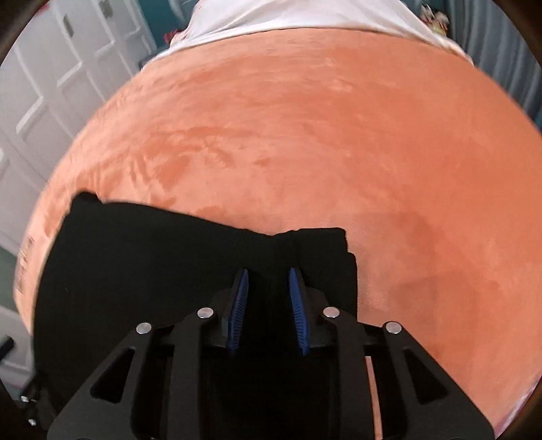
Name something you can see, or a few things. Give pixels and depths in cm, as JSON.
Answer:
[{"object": "pants", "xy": [151, 271], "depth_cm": 13.2}]

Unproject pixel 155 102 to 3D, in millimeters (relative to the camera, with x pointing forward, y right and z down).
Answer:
(365, -257, -269)

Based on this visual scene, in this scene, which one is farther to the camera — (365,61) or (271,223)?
(365,61)

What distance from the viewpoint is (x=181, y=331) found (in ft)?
0.215

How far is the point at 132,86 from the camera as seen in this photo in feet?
1.793

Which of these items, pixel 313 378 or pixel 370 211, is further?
pixel 370 211

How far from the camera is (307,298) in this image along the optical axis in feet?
0.289

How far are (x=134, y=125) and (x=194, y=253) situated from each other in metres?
0.378

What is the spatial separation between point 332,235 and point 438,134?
0.728ft

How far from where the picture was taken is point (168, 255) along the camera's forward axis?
0.444 feet

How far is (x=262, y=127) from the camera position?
232mm

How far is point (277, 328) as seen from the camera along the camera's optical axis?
10.6 centimetres

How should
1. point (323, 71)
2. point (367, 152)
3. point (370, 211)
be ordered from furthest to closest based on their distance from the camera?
point (323, 71) > point (367, 152) > point (370, 211)

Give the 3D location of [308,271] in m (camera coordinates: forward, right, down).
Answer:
(0.117, 0.023, 0.029)

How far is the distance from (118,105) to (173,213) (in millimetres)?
630

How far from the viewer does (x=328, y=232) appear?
0.126 meters

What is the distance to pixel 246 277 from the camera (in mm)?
112

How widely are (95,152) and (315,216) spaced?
484 mm
